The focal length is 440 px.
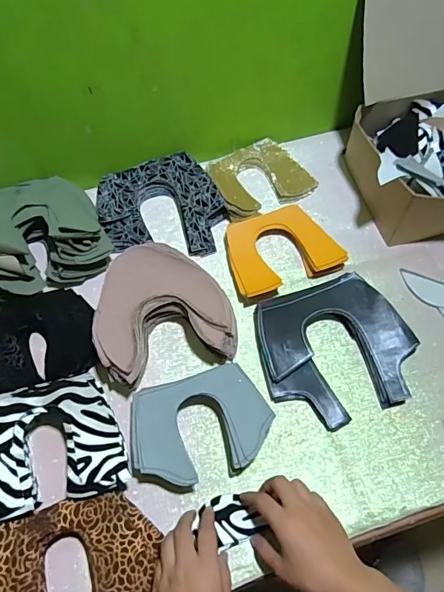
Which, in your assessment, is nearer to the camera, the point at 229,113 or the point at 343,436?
the point at 343,436

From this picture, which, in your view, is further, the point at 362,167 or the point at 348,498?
the point at 362,167

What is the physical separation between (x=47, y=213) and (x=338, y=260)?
16.57 inches

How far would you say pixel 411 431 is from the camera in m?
0.525

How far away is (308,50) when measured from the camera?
68.9 cm

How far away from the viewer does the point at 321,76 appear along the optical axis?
720 mm

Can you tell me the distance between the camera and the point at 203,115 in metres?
0.692

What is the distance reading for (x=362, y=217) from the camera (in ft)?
2.252

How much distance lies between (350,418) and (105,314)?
0.329 meters

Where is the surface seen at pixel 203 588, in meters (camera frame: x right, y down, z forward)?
(-0.017, 0.267, 0.397)

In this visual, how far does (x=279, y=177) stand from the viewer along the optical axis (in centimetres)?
71.6

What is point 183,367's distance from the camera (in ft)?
1.879

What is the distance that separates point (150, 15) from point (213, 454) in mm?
545

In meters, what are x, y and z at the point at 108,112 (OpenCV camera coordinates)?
(-0.163, -0.264, 0.626)

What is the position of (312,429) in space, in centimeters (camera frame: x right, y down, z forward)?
(11.0, 16.3, 53.0)

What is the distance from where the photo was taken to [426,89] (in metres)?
0.661

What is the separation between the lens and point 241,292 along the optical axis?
603 millimetres

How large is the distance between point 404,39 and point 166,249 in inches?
17.61

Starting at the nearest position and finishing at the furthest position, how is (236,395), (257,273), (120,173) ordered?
1. (236,395)
2. (257,273)
3. (120,173)

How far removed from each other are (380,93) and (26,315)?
60.3 cm

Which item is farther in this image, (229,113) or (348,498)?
(229,113)

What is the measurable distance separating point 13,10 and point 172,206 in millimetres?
318

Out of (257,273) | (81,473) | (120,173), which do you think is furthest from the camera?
(120,173)
